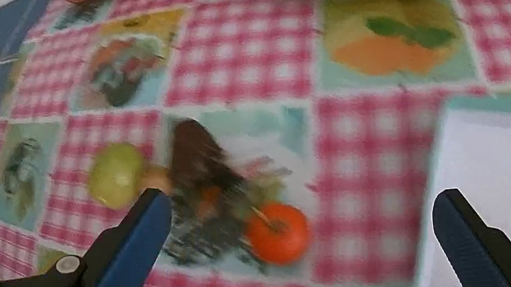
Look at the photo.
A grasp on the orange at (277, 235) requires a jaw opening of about 0.04 m.
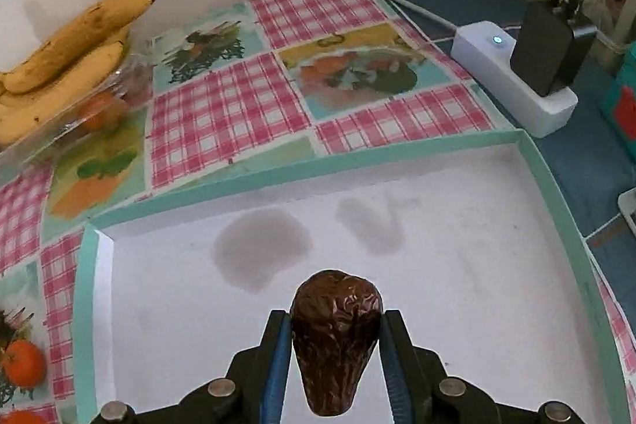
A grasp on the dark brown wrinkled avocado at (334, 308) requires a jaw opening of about 0.03 m.
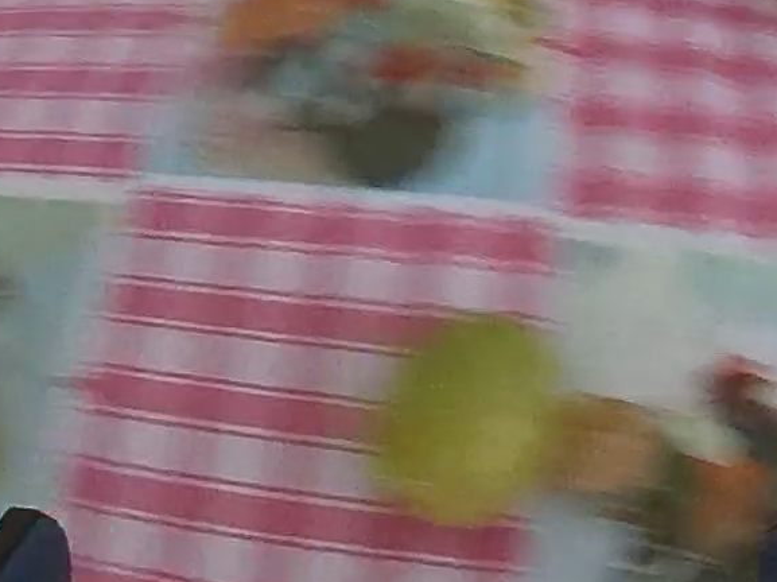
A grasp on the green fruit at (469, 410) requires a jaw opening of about 0.04 m.
